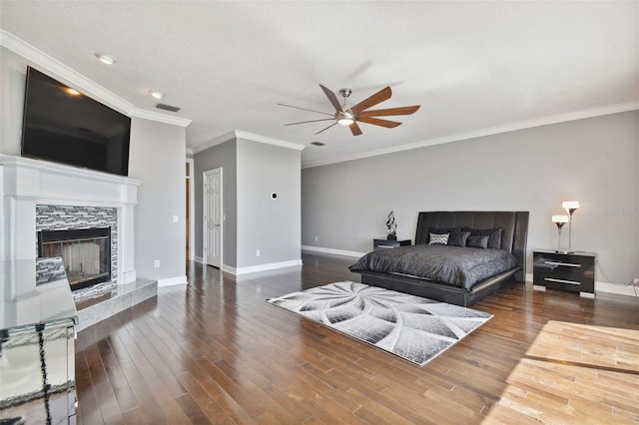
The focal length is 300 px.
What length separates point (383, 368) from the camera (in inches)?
90.7

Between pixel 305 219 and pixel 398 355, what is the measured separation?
7.29 m

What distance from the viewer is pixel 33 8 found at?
7.62 feet

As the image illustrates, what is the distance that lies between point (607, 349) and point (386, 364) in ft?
6.66

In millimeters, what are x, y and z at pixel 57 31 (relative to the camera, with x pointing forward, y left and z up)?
(2615, 2299, 1590)

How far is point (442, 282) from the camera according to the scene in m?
3.83

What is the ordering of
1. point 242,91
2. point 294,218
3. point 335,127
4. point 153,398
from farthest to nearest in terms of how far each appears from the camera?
point 294,218 > point 335,127 > point 242,91 > point 153,398

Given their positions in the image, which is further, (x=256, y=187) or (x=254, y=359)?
(x=256, y=187)

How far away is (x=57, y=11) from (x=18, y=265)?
78.1 inches

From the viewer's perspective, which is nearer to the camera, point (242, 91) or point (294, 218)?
point (242, 91)

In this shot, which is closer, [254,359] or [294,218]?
[254,359]

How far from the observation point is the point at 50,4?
2.28 metres

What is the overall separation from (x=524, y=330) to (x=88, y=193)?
512 cm

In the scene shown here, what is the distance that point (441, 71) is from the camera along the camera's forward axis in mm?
3330

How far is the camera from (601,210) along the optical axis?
4547mm

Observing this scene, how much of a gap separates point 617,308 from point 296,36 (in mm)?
4950

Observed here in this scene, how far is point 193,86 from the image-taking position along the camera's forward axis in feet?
12.1

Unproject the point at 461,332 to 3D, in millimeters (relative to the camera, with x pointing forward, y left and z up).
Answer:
(2963, -1414, -1196)

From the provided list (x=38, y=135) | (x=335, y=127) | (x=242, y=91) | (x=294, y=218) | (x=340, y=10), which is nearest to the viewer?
(x=340, y=10)

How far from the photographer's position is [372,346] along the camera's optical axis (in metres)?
2.68

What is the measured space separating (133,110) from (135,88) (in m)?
0.83

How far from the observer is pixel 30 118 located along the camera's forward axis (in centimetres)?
288

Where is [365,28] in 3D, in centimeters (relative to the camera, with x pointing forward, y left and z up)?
(253, -39, 157)
